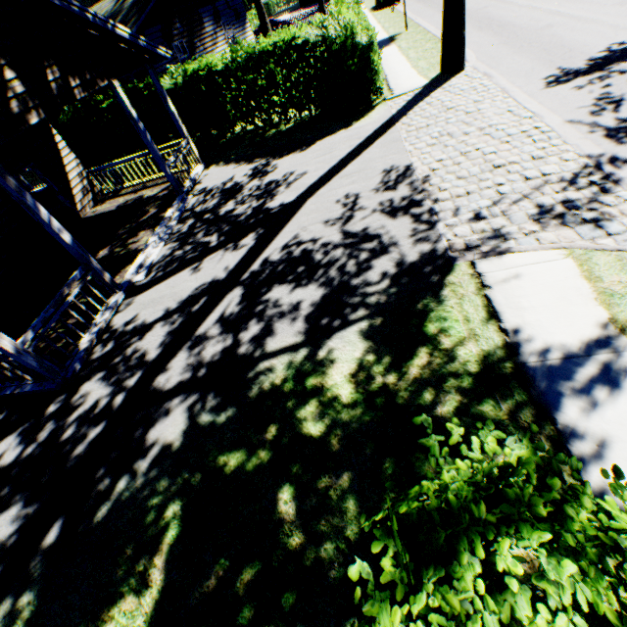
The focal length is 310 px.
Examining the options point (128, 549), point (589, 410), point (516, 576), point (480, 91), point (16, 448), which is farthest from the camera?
point (480, 91)

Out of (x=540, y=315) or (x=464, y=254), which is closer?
(x=540, y=315)

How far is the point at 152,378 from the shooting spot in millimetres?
5801

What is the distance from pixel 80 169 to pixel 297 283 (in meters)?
12.7

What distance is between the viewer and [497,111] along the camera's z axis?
895cm

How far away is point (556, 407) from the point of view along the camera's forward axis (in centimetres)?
358

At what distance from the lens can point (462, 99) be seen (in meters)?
10.2

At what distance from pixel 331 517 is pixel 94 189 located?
1592 centimetres

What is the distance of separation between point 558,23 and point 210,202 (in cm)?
1580

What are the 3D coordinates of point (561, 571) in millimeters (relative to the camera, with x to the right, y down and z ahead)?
(936, 973, 1182)

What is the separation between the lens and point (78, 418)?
564 centimetres

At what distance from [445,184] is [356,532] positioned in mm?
7126

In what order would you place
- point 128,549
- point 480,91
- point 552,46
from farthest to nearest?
point 552,46, point 480,91, point 128,549

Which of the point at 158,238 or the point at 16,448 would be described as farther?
the point at 158,238

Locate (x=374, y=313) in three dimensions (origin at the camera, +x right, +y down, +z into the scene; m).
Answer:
(1.05, 0.01, 5.35)

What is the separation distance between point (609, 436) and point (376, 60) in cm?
1322

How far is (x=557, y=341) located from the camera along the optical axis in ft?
13.3

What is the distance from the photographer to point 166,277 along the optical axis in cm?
805

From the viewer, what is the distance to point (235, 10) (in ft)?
73.8

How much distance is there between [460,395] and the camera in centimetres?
406

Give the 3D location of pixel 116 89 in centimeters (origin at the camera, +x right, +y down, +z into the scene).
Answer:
(-559, -634, 888)

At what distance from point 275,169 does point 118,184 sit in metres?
9.14
